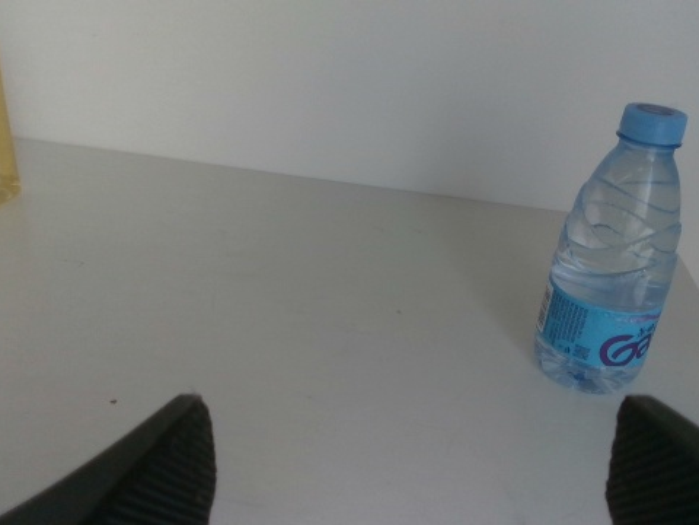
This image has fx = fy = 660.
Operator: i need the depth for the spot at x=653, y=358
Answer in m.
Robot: 0.428 m
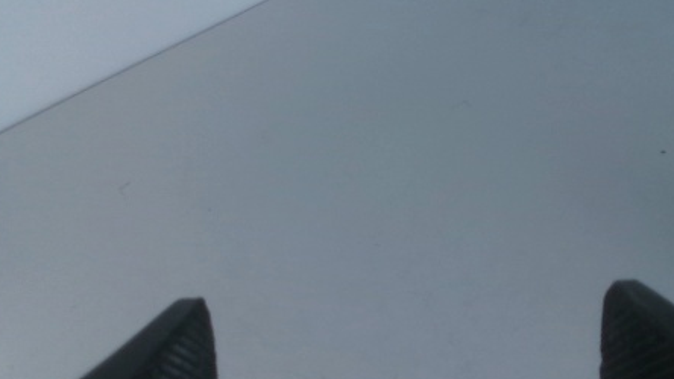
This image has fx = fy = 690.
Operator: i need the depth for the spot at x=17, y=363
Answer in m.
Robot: 0.491 m
